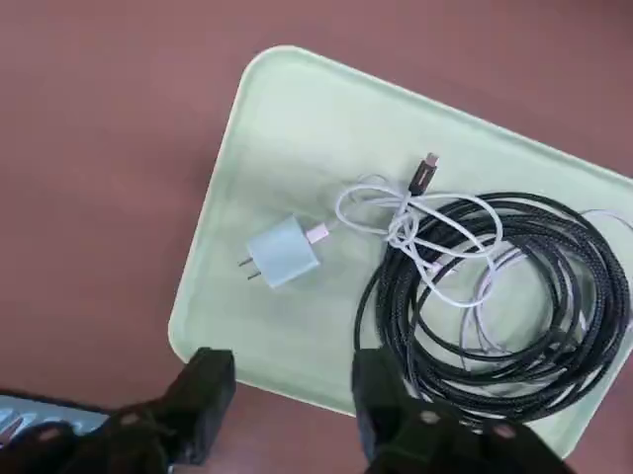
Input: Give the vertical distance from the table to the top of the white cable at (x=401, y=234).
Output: 2.2 centimetres
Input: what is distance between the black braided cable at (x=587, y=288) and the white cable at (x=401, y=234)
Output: 16.7 centimetres
